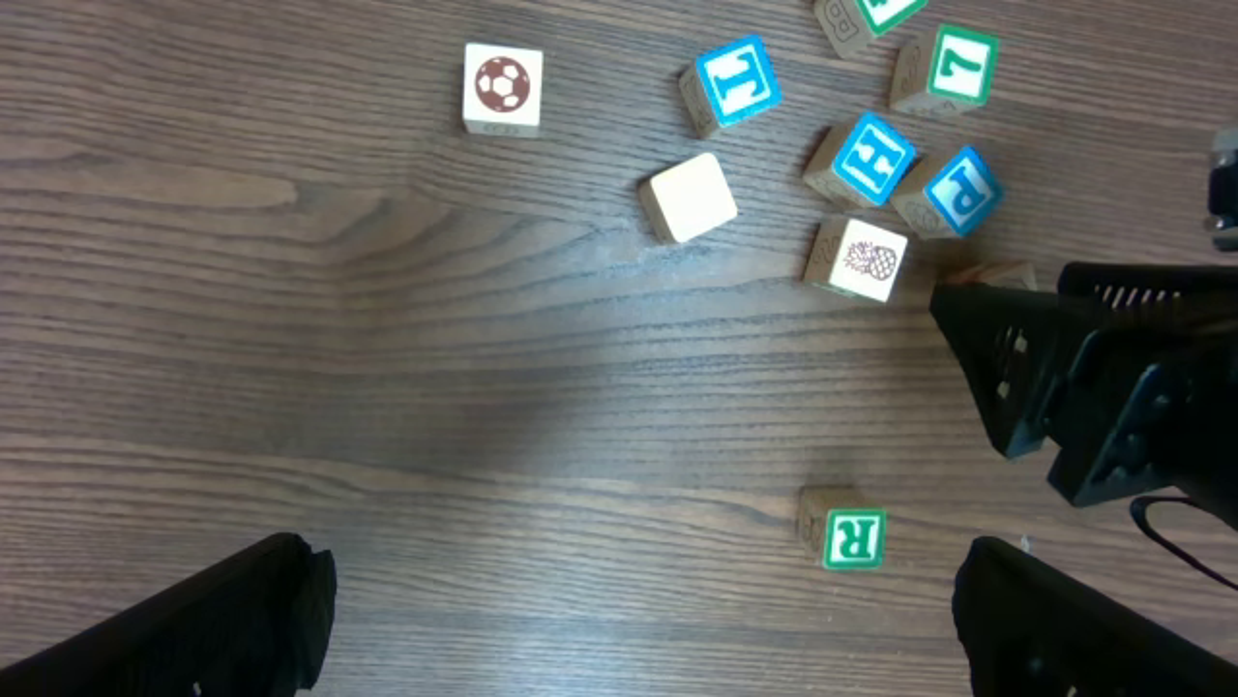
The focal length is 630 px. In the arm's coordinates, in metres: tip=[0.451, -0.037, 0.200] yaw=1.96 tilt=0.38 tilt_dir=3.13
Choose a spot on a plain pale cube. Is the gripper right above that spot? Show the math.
Plain pale cube: pixel (691, 198)
Where the gripper would land: (551, 375)
Offset right in the picture ~ 0.057 m
Offset up in the picture ~ 0.079 m
Picture right, in the arm's axes = (cos(yaw), sin(yaw)) = (cos(1.96), sin(1.96)) = (-0.379, 0.925)
Picture up, in the arm's axes = (-sin(yaw), cos(yaw)) = (-0.925, -0.379)
Move = offset right * picture right + offset up * picture up = 0.057 * (-0.379, 0.925) + 0.079 * (-0.925, -0.379) = (-0.095, 0.023) m
New position = tip + move = (0.451, -0.037) + (-0.095, 0.023) = (0.356, -0.014) m
Length of the move = sqrt((-0.095)**2 + 0.023**2) = 0.098 m
Lined up (within 0.02 m)? 0.098 >= 0.02, so no
